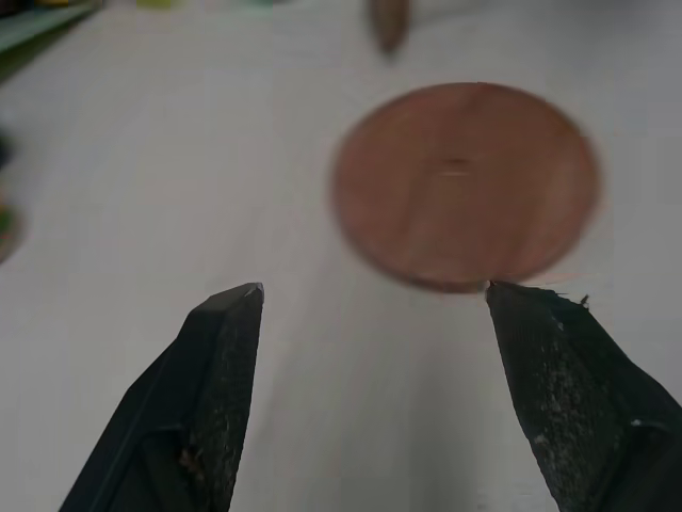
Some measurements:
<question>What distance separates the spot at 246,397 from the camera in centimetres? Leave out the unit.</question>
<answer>8.9</answer>
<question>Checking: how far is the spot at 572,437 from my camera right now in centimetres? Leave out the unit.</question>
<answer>6.9</answer>
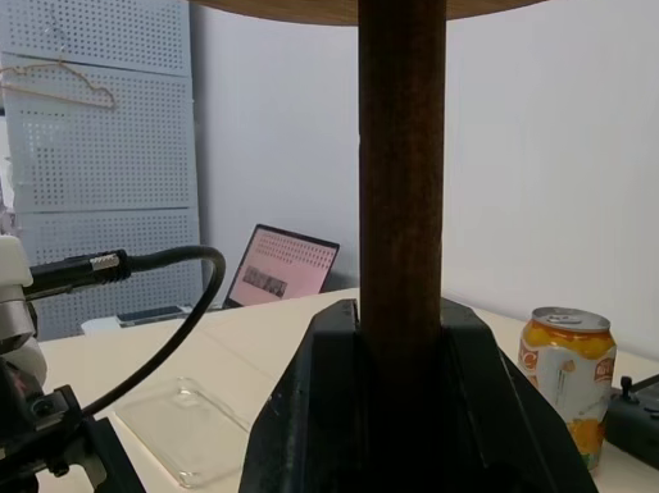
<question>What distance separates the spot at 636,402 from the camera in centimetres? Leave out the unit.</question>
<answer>40.3</answer>
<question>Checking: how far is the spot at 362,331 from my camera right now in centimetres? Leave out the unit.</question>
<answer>7.4</answer>
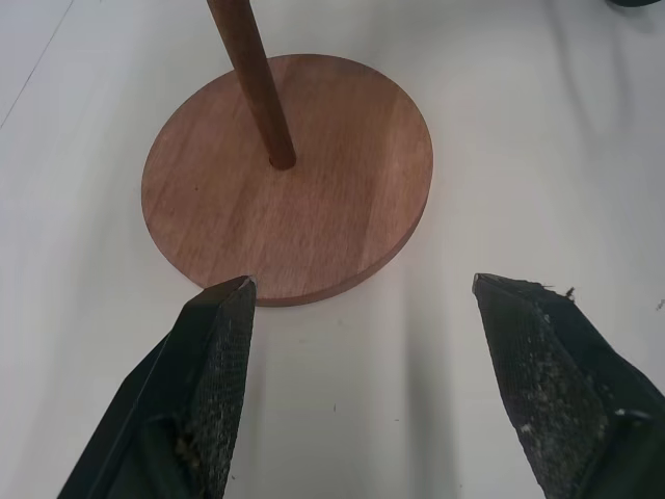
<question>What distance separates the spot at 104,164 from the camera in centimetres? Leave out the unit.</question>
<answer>23.2</answer>
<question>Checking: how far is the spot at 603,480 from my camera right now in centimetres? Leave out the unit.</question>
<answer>6.0</answer>
